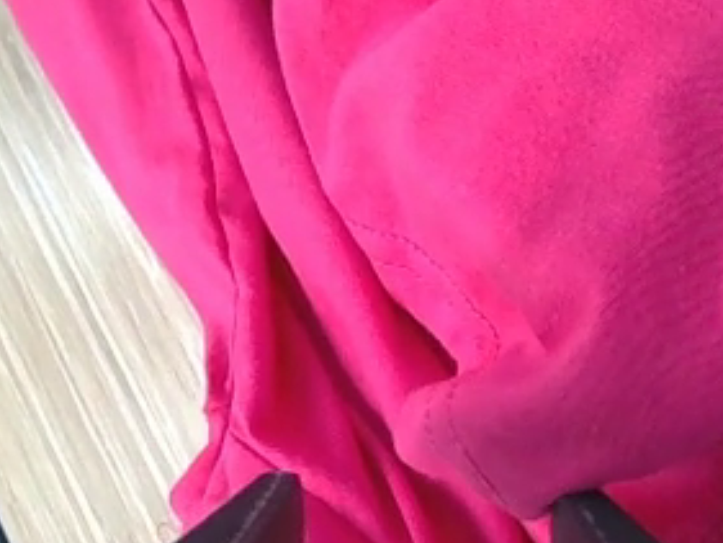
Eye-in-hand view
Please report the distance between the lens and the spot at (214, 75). 23.3 centimetres
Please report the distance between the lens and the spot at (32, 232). 34.5 centimetres
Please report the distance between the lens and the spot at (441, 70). 15.3 centimetres
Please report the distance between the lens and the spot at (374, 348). 21.1 centimetres
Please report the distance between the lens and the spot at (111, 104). 27.8 centimetres
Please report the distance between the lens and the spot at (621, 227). 12.9 centimetres
